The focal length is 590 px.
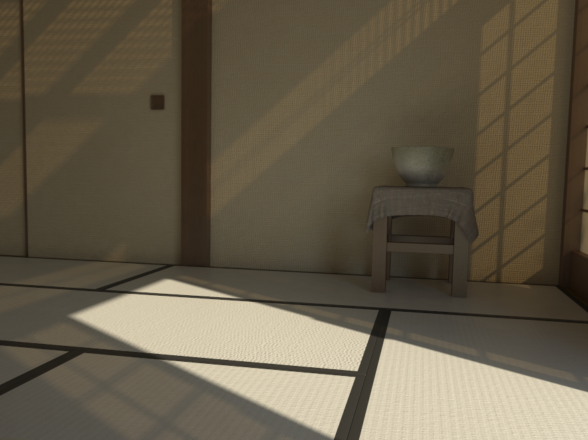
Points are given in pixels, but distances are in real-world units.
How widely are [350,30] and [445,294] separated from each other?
71.6 inches

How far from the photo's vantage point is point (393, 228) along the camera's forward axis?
3912mm

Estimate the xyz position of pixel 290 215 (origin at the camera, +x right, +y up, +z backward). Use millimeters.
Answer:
(-23, 27, -4055)

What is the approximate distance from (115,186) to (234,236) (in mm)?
968

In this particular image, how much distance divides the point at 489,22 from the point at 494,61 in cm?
24

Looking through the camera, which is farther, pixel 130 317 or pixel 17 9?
pixel 17 9

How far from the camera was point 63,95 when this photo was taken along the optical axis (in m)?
4.37

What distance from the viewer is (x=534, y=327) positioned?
2.58 metres

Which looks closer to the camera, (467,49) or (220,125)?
(467,49)

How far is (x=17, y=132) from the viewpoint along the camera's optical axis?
4.50m

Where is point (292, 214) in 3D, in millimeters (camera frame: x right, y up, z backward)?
(-9, 36, -4051)

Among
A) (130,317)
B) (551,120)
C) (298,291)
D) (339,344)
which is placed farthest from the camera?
(551,120)

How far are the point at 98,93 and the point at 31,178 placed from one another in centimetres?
84

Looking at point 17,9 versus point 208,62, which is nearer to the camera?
point 208,62

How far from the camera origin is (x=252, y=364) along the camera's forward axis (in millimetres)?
1998

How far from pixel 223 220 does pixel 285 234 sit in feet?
1.50

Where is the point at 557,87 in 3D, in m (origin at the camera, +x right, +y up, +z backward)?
(1.62, 0.81, -3.64)

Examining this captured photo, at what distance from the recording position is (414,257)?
3.89 meters

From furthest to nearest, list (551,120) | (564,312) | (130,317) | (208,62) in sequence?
(208,62) > (551,120) > (564,312) > (130,317)

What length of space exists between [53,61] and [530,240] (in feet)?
11.7

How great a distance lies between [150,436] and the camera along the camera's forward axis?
1.43 metres

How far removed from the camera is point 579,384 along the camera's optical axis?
1.85 metres

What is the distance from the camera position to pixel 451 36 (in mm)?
3757
